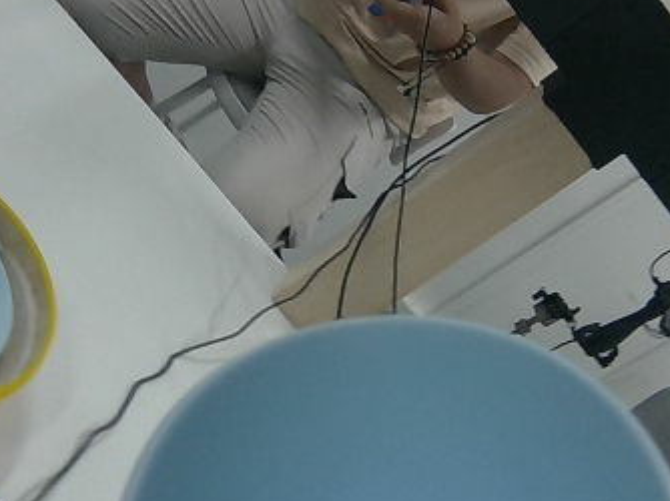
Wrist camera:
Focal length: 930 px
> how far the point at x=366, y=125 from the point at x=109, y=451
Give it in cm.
84.3 centimetres
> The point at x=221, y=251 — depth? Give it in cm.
110.0 centimetres
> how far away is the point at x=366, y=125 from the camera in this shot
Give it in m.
1.488 metres
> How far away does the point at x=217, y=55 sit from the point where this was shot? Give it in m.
1.519 metres
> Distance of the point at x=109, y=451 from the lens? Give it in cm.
76.3 centimetres
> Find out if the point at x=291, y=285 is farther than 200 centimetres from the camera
no
